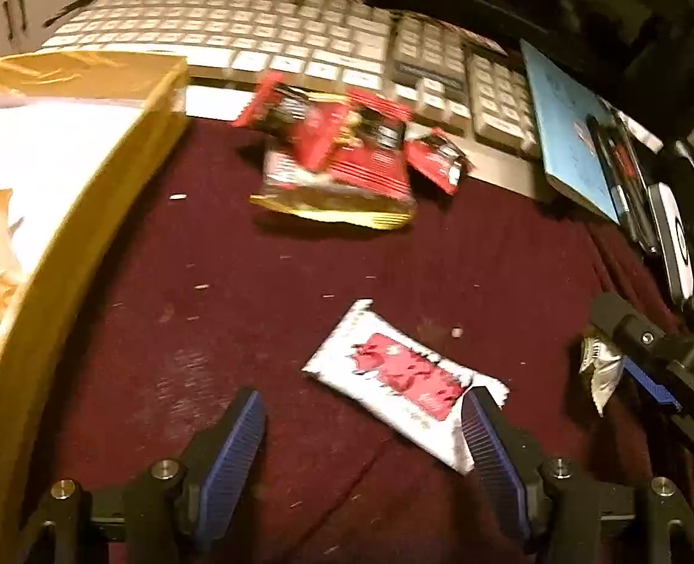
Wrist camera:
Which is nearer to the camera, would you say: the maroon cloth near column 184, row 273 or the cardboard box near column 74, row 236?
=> the cardboard box
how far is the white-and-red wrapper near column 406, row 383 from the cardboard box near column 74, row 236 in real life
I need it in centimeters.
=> around 13.9 centimeters
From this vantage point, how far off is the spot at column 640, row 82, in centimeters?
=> around 26.4 centimeters
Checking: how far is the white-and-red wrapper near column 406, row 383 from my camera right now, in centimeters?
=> around 14.4 centimeters
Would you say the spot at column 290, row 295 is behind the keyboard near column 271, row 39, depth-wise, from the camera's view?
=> no
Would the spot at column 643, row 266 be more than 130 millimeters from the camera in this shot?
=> yes
